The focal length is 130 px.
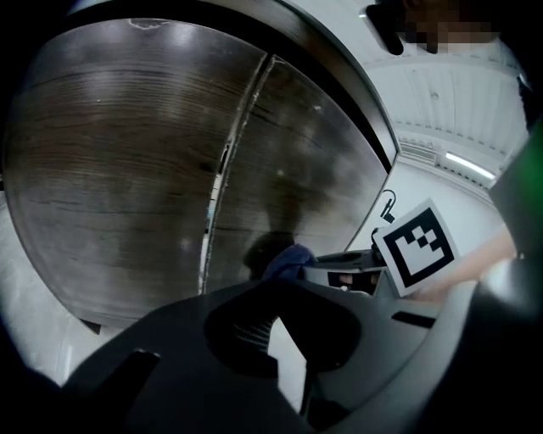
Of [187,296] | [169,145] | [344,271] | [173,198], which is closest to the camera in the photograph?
[169,145]

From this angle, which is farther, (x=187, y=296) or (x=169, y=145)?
(x=187, y=296)

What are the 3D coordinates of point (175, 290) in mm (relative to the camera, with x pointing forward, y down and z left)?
(146, 112, 147)

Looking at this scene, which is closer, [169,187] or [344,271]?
[169,187]

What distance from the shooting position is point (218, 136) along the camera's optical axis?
0.310ft

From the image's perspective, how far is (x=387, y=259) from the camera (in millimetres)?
92

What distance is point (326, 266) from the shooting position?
6.17 inches

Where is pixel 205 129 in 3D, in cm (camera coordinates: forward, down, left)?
(8.6, -7.1, 5.6)

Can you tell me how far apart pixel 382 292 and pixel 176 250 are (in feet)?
0.736

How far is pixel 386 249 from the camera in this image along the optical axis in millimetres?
94

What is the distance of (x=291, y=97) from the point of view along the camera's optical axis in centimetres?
10.4

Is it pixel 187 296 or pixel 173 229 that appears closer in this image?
pixel 173 229

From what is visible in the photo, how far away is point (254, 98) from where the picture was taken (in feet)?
0.300

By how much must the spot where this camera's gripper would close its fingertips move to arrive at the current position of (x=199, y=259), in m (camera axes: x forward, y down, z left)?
(0.036, 0.005, 0.104)

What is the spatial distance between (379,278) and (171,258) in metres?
0.227

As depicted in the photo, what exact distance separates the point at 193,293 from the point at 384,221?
1.471 meters

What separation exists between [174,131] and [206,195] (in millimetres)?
63

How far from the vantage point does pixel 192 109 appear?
7.3 cm

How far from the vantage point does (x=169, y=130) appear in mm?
72

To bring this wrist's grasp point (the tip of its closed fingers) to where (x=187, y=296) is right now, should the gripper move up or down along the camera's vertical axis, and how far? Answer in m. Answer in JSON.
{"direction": "down", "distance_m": 0.079}

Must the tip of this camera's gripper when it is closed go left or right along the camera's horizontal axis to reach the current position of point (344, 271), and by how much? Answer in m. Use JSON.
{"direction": "right", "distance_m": 0.073}

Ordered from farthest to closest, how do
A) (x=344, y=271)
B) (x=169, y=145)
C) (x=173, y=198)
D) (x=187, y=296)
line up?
(x=187, y=296) → (x=344, y=271) → (x=173, y=198) → (x=169, y=145)

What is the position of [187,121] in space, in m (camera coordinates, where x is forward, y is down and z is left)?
(0.076, -0.073, 0.069)

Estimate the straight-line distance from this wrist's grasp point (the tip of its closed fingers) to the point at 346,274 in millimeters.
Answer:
84

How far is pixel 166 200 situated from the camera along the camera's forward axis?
0.316ft

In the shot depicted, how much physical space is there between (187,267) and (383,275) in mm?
223
